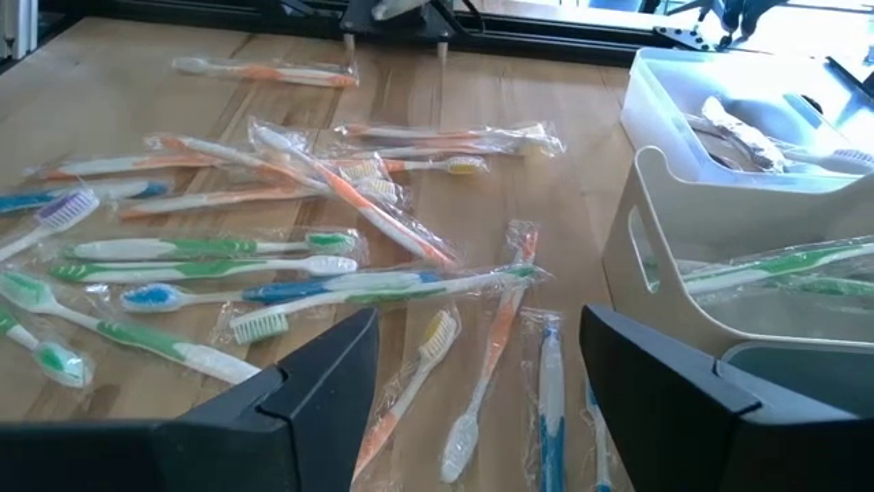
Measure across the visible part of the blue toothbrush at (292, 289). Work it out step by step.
True size ≈ 18.2 cm
Edge pixels: (121, 299), (438, 281)
Size in the image = √((438 − 121)² + (299 − 281)²) = 318 px
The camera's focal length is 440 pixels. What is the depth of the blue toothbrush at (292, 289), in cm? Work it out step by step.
Depth = focal length × true size / size in the image = 440 × 18.2 / 318 = 25.2 cm
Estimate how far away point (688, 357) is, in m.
0.076
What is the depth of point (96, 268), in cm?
27.0
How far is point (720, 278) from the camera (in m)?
0.269
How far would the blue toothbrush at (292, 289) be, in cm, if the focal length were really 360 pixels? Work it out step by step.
Depth = focal length × true size / size in the image = 360 × 18.2 / 318 = 20.6 cm
